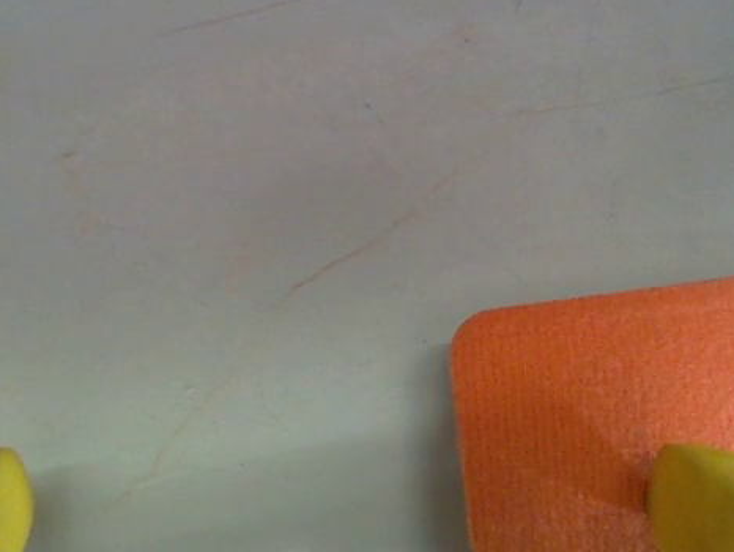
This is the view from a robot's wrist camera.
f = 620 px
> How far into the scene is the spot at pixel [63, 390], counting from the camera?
105 mm.
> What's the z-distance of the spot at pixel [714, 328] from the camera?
107 mm.
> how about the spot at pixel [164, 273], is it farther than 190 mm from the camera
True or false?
False.
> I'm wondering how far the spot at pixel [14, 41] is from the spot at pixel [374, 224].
69 mm.
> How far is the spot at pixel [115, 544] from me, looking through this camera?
109 mm.
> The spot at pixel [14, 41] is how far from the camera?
100 mm.
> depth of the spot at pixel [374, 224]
108 mm.
